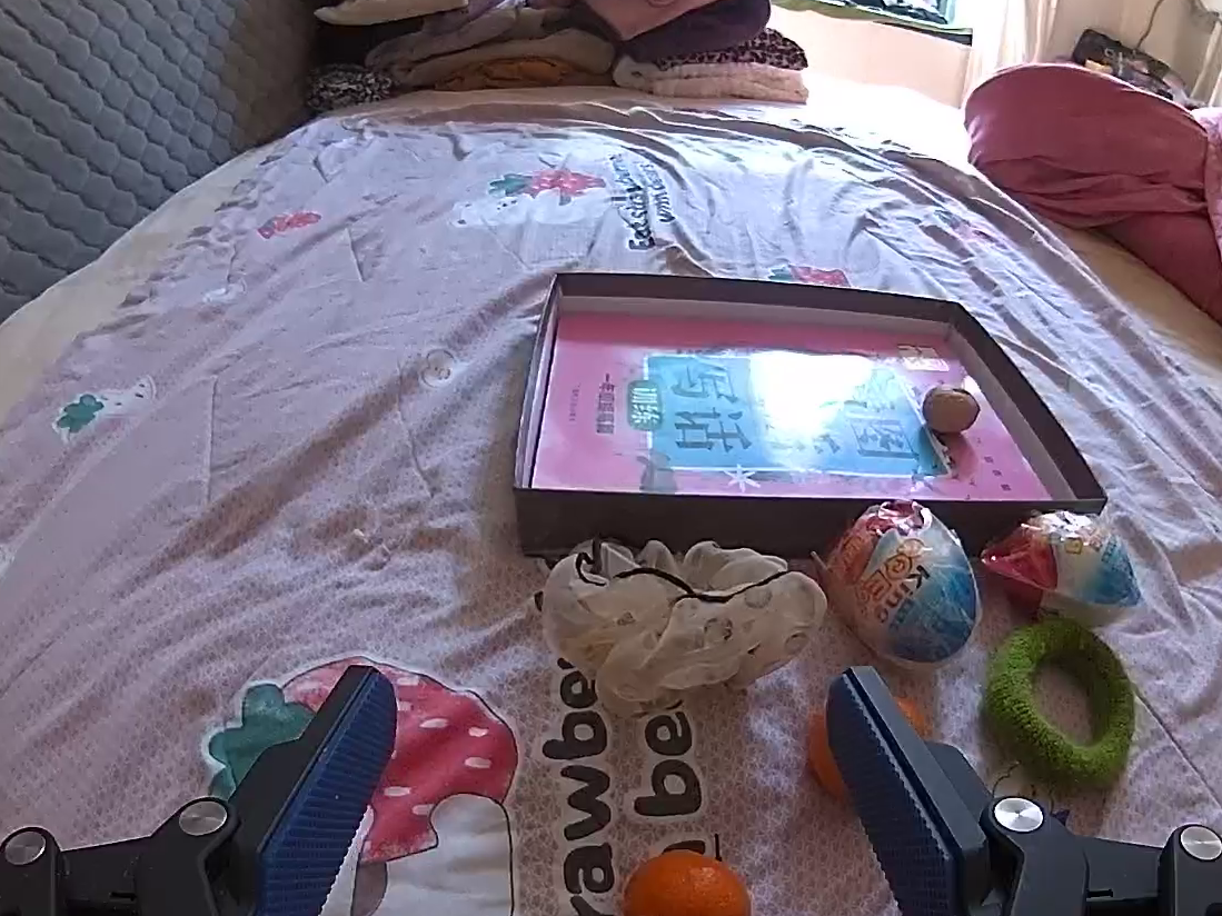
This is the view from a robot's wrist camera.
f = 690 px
Looking at the picture, what's the actual width of the white scrunchie? -> roughly 9.2 centimeters
Compare the depth of the walnut and the white scrunchie. Which is farther? -> the walnut
Who's closer to the camera, the tangerine or the shallow dark box? -> the tangerine
